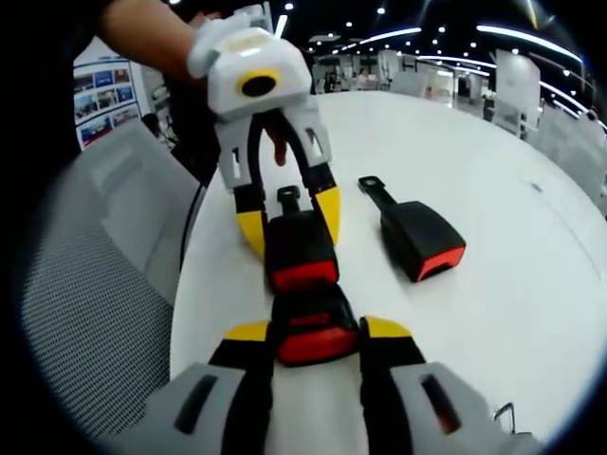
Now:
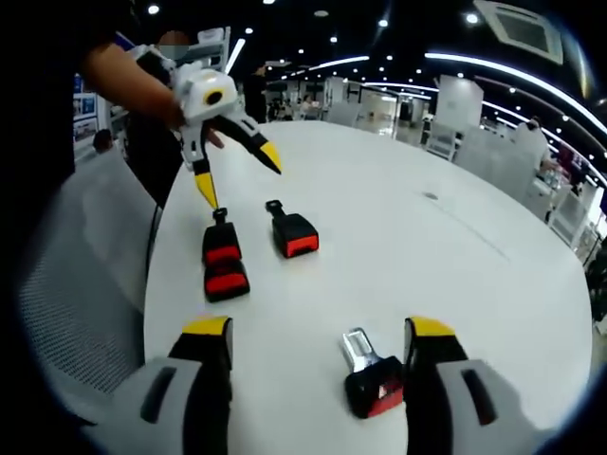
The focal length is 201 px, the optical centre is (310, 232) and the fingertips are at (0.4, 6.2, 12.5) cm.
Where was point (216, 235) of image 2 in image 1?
[289, 235]
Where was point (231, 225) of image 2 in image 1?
[314, 215]
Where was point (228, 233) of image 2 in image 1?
[310, 232]
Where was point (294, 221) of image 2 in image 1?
[418, 215]
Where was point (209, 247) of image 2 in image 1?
[278, 262]
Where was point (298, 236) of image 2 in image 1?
[437, 247]
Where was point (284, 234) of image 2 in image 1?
[409, 239]
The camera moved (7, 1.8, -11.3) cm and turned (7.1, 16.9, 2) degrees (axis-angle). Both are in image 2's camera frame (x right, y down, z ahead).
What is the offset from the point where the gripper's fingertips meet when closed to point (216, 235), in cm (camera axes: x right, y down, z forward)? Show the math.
In image 1: (289, 235)
Lens distortion: small
Corrected for the turn = (289, 235) rotated by (-7.1, -16.9, -2) degrees = (225, 263)
Disparity in y = 263 - 235 = 28 px
Pixels from centre = 263 - 232 = 31 px
Depth = (focal length * move down - pixels from centre * move ahead) / disparity = (201 * 1.8 - 31 * (-11.3)) / 28 = (361.8 - (-350.3)) / 28 = 712.1 / 28 = 25.4 cm
Right of the camera ≈ -12.9 cm
Down from the camera ≈ 0.4 cm
Offset = (right, down, depth) - fingertips = (-12.9, 0.4, 25.4) - (0.4, 6.2, 12.5) = (-13.3, -5.8, 12.9) cm
Between the fingers? no
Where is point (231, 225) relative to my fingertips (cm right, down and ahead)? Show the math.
In image 1: (314, 215)
Lens distortion: too large to triangulate
Depth by eye ≈ 27.7 cm
Right of the camera ≈ -11.5 cm
Down from the camera ≈ -1.1 cm
Offset = (right, down, depth) - fingertips = (-11.5, -1.1, 27.7) - (0.4, 6.2, 12.5) = (-11.9, -7.3, 15.2) cm
Between the fingers? no
